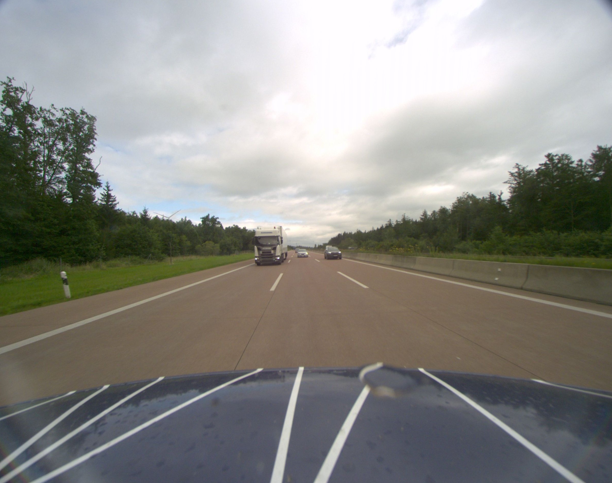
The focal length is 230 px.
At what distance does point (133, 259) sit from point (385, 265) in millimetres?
43417

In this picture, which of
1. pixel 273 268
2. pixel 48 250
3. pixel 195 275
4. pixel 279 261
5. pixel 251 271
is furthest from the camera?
pixel 48 250

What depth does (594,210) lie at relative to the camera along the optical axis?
2191 inches

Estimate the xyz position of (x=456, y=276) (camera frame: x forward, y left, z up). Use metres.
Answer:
(10.60, -6.75, -1.60)

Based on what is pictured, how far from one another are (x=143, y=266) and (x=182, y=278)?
25.7 m

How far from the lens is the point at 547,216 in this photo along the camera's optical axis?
59300mm

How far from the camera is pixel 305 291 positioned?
29.5ft

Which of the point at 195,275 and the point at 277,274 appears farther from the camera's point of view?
the point at 195,275

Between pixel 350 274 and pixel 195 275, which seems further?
pixel 195 275

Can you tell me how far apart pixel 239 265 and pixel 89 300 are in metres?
15.6

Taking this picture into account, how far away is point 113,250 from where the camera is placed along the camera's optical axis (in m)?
40.8

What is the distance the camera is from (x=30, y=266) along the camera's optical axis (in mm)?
25540

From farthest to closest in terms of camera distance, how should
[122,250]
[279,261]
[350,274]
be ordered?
1. [122,250]
2. [279,261]
3. [350,274]

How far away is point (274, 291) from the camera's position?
9.23 metres

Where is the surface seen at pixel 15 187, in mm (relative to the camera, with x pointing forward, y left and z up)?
(28849, 36585, 6682)

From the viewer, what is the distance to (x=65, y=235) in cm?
3907

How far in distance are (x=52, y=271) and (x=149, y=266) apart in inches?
471

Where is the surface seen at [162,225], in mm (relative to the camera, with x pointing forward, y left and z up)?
(78173, 48594, 5403)

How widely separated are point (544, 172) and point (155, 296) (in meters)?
85.0

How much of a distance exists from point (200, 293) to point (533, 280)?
37.2 ft

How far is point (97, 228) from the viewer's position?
41930 mm

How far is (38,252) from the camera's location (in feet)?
112

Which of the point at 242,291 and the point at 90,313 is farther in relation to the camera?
the point at 242,291
